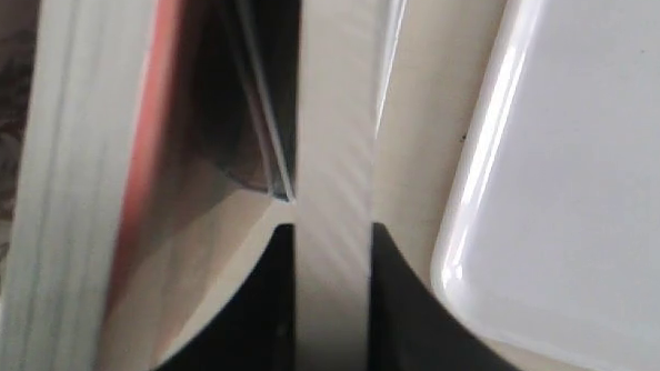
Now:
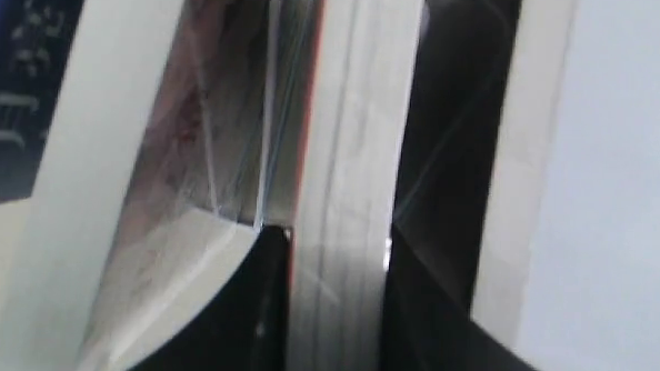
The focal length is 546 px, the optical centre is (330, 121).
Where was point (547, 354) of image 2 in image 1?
[586, 319]
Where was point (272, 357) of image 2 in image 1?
on the gripper
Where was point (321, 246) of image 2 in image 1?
moved
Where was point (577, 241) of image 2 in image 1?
[624, 189]
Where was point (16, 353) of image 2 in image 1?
out of view
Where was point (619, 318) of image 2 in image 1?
out of view
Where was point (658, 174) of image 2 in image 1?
out of view
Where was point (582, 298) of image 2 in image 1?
[631, 255]
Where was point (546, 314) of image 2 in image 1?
[584, 274]
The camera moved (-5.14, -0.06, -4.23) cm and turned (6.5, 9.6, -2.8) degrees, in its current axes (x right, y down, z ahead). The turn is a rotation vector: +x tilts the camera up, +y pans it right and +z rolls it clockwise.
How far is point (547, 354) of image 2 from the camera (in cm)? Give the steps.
Same point in image 1: (586, 319)
Lens distortion: small
With the camera's turn undone = (586, 319) rotated by (-6.5, -9.6, 2.8) degrees = (480, 388)
Disparity in x = 480 − 547 = -67 px
Pixels from centre = 480 − 330 = 150 px
Depth = (focal length × move right − pixels from centre × move ahead) / disparity = (546 × (-5.14) − 150 × (-4.23)) / (-67) = (-2806.44 − (-634.5)) / (-67) = -2171.94 / (-67) = 32.4 cm
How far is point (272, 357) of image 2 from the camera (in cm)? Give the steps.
Same point in image 1: it moves with the camera, so can't triangulate
Depth ≈ 7.0 cm
